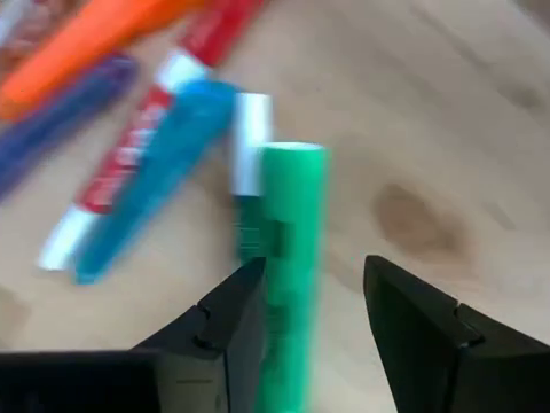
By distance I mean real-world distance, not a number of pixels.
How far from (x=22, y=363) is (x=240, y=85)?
0.10 metres

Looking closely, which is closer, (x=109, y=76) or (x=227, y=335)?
(x=227, y=335)

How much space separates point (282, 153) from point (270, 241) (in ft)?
0.09

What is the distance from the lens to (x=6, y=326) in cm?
15.1

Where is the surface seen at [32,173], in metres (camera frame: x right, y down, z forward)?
(-0.084, -0.011, 0.130)

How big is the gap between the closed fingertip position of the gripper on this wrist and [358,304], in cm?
3.3

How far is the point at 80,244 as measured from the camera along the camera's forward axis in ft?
0.42

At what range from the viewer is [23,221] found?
5.35 inches

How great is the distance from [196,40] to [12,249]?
10.5 centimetres

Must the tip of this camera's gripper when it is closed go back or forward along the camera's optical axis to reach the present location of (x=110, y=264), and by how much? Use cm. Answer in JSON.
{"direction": "forward", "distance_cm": 2.5}

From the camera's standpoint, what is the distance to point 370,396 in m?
0.14

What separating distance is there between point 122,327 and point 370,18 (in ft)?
0.45

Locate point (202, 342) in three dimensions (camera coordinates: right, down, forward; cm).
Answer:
(-1.2, 2.2, 6.1)

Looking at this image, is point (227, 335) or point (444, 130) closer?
point (227, 335)

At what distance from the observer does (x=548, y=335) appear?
12.7 cm

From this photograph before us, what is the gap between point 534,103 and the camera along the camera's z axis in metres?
0.11

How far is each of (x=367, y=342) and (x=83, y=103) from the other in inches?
4.93

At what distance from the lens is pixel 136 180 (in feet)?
0.39

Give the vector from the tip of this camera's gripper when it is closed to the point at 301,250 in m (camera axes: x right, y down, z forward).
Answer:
(-0.004, -0.006, 0.003)

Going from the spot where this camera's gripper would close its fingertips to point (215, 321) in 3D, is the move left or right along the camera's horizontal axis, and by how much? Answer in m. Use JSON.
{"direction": "left", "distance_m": 0.023}

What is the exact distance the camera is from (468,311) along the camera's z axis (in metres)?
0.07

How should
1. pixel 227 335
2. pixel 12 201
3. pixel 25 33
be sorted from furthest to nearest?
pixel 12 201, pixel 25 33, pixel 227 335

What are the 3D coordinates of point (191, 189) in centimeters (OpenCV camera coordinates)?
(-2.8, -0.6, 12.6)

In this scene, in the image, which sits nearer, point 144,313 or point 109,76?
point 109,76

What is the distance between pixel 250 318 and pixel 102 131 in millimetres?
83

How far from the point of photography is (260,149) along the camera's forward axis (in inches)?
4.35

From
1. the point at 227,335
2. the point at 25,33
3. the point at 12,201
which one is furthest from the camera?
the point at 12,201
